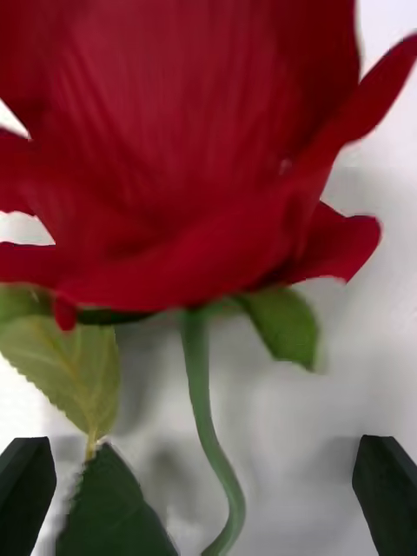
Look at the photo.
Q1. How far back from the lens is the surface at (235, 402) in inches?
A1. Around 4.2 inches.

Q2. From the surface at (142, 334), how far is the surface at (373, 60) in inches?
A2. 4.4 inches or so.

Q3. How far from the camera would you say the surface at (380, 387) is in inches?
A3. The depth is 4.1 inches.

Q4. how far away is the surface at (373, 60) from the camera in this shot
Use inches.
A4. The camera is 4.1 inches from the surface at (373, 60).

